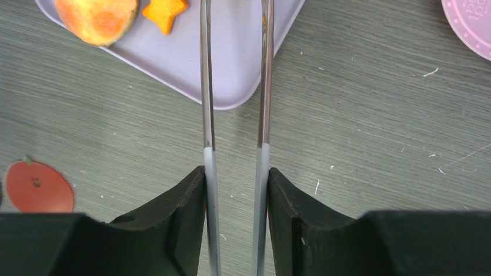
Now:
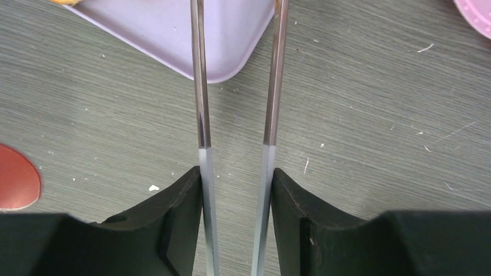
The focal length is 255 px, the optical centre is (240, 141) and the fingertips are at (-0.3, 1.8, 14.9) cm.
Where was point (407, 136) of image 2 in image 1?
[418, 158]
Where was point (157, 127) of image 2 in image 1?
[176, 149]
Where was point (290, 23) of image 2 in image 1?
[296, 54]
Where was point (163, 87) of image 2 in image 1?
[182, 113]
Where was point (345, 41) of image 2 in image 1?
[349, 68]
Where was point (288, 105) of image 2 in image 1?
[296, 128]
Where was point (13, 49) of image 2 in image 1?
[58, 83]
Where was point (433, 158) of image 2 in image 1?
[449, 180]
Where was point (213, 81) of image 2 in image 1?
[226, 108]
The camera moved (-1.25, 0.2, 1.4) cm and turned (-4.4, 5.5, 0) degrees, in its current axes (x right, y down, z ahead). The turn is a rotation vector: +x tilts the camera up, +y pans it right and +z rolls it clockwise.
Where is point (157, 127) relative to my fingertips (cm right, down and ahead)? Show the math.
In image 1: (176, 149)
Lens distortion: small
Without the rotation = (176, 149) rotated by (4.4, -5.5, 0) degrees = (149, 129)
Shift in x = 149 - 157 = -8 px, too small to triangulate
Depth ≈ 23.5 cm
Right of the camera = (x - centre x) · depth / focal length = (157 - 240) · 23.5 / 255 = -7.6 cm
Down from the camera = (y - centre y) · depth / focal length = (127 - 141) · 23.5 / 255 = -1.3 cm
Offset = (right, down, depth) - fingertips = (-7.6, -1.3, 23.5) - (-0.3, 1.8, 14.9) = (-7.3, -3.1, 8.6) cm
Would closing now pinch that exact spot? no
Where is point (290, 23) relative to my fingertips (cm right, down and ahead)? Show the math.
In image 1: (296, 54)
Lens distortion: small
Without the rotation = (296, 54) rotated by (4.4, -5.5, 0) degrees = (272, 33)
Shift in x = 272 - 290 = -18 px
Pixels from centre = 272 - 240 = 32 px
Depth = (focal length · move right - pixels from centre · move ahead) / shift = (255 · (-1.25) - 32 · 1.4) / (-18) = (-318.75 - 44.8) / (-18) = -363.55 / (-18) = 20.2 cm
Right of the camera = (x - centre x) · depth / focal length = (290 - 240) · 20.2 / 255 = 4.0 cm
Down from the camera = (y - centre y) · depth / focal length = (23 - 141) · 20.2 / 255 = -9.3 cm
Offset = (right, down, depth) - fingertips = (4.0, -9.3, 20.2) - (-0.3, 1.8, 14.9) = (4.3, -11.1, 5.3) cm
Would closing now pinch that exact spot? no
